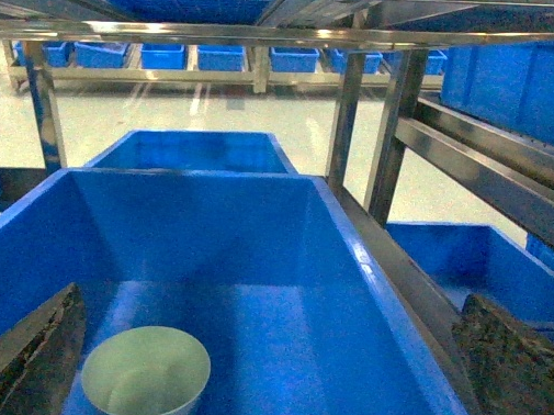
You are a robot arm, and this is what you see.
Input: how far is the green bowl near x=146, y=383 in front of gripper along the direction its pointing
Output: 222mm.
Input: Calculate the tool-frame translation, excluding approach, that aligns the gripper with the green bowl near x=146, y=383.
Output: Left by 104mm; down by 321mm.
